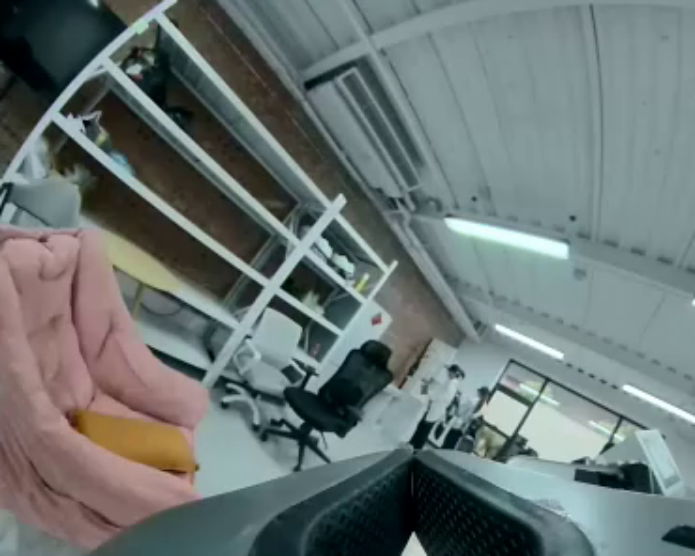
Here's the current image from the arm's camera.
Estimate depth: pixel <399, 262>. 4.01 m
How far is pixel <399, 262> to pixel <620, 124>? 3.12 m
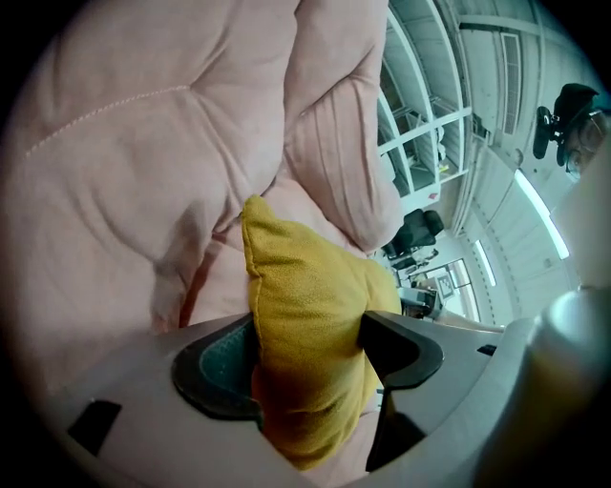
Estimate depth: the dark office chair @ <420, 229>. 1.56 m
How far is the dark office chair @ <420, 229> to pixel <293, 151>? 1.98 m
